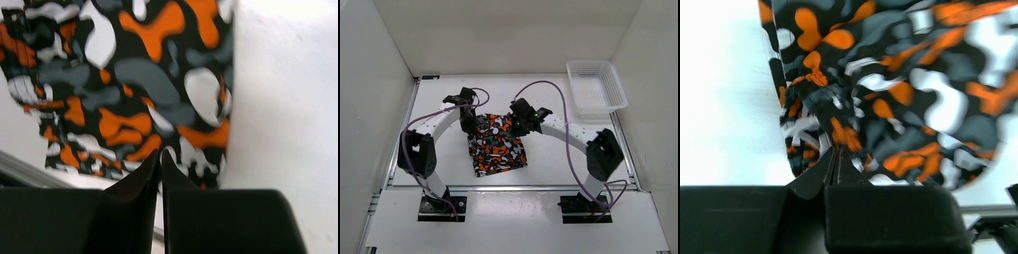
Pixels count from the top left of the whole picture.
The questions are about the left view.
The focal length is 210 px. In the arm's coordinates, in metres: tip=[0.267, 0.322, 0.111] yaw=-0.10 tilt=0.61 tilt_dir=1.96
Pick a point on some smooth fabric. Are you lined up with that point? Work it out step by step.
Smooth fabric: pixel (142, 90)
Where the gripper would land if lowered straight down: (189, 116)
Offset right in the image ≈ -0.053 m
Offset up in the image ≈ 0.027 m
Image right, in the arm's axes = (cos(yaw), sin(yaw)) = (cos(-0.10), sin(-0.10)) = (0.995, -0.100)
Image up, in the arm's axes = (-sin(yaw), cos(yaw)) = (0.100, 0.995)
Move = offset right · image right + offset up · image up = -0.053 · (0.995, -0.100) + 0.027 · (0.100, 0.995) = (-0.050, 0.032) m
Target = tip + move = (0.267, 0.322) + (-0.050, 0.032) = (0.217, 0.354) m
Length of the move = √((-0.050)² + 0.032²) = 0.059 m
Lined up (within 0.02 m)? 0.059 ≥ 0.02, so no
